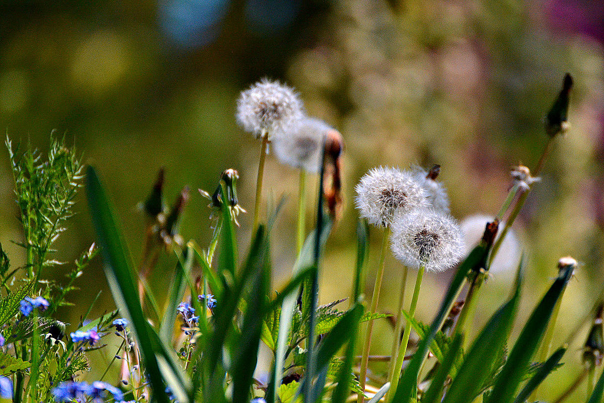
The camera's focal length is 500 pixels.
For the dandelion seed at column 389, row 194, the width is 0.042 m.
The z-distance from the camera to the long green grass blade at column 176, row 296 is 0.273 m.
The depth of the dandelion seed at column 389, row 194 is 0.299 m.
